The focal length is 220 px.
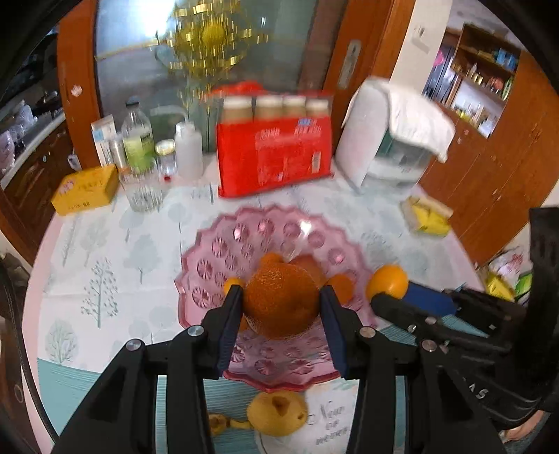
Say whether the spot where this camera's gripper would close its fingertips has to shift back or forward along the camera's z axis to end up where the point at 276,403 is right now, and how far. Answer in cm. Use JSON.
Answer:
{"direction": "forward", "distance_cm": 6.1}

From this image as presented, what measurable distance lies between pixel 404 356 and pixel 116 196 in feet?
1.826

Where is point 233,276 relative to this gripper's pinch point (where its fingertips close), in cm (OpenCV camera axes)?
(-6.8, 2.6, 18.9)

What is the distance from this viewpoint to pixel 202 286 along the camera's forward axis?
27.0cm

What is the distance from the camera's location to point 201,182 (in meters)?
0.460

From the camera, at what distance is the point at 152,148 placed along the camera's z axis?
0.401 metres

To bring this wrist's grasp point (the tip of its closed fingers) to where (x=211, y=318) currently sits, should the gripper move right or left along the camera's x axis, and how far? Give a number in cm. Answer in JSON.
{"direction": "left", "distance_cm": 3.0}

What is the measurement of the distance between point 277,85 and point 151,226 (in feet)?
1.518

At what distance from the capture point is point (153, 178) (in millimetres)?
384

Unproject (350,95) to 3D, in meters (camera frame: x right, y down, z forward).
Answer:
(0.205, -0.398, 0.485)

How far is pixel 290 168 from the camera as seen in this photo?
17.49 inches

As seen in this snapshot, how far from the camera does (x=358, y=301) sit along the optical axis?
11.32 inches

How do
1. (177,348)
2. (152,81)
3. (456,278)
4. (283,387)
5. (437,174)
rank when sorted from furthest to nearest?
(437,174) > (456,278) > (152,81) > (283,387) > (177,348)

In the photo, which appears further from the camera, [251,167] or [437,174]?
[437,174]

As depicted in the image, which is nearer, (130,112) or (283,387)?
(283,387)

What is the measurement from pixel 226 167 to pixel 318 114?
24.1 centimetres

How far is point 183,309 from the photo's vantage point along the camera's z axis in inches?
8.80

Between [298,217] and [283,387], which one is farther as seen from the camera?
[298,217]

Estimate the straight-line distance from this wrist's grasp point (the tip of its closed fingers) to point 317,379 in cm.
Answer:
14.9

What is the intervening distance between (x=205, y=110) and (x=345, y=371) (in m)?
0.599

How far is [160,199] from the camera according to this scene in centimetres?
40.3

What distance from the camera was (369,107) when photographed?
1.284ft

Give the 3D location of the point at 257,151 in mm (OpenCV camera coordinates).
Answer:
(-39, -162, 385)

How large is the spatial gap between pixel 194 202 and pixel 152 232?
10.9 cm

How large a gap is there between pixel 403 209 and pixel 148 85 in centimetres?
74.6

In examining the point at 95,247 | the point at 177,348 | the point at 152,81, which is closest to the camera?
the point at 177,348

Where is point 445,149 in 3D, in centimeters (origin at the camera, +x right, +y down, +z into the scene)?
(47.2, -24.5, 42.9)
